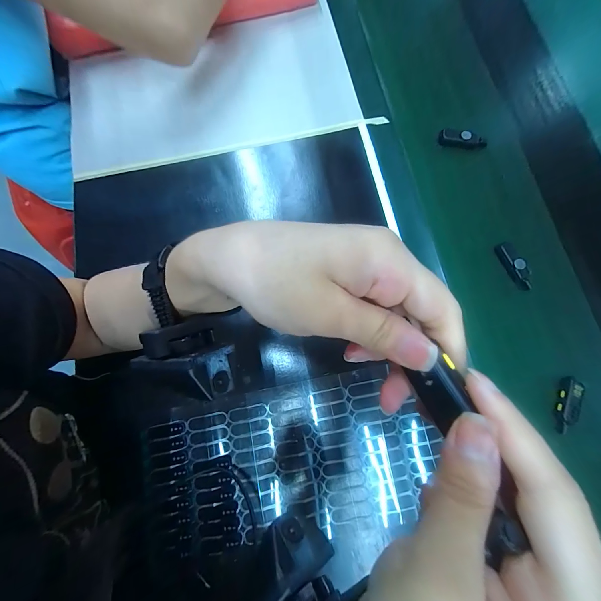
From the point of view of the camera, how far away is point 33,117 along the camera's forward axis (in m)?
0.42

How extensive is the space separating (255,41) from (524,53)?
0.97m

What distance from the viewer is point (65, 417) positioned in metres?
0.20

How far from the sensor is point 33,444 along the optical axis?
168 millimetres

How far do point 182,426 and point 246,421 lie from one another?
6.3 centimetres

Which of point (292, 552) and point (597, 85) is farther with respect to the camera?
point (597, 85)

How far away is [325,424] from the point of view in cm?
28.9

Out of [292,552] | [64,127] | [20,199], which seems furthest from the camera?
[20,199]

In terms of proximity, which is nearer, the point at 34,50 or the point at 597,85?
the point at 34,50

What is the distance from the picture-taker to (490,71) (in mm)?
951

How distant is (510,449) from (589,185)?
5.121 ft

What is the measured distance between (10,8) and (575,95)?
1430mm

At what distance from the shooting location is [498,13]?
80.5 cm

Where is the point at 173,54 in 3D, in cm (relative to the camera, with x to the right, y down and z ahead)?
(-14.3, -27.6, 32.8)

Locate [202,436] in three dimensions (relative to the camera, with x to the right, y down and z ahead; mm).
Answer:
(-96, 134, 287)

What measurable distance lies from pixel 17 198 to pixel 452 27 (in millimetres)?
1270

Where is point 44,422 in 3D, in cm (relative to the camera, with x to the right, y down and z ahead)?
(-15.7, 7.5, 17.9)

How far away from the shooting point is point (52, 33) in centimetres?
37.4

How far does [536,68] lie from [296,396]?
4.254 feet

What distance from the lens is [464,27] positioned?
33.95 inches

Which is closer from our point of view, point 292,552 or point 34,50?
point 292,552

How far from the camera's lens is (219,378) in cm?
15.9

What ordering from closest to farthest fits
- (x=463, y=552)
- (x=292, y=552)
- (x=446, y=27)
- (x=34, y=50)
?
(x=463, y=552) < (x=292, y=552) < (x=34, y=50) < (x=446, y=27)
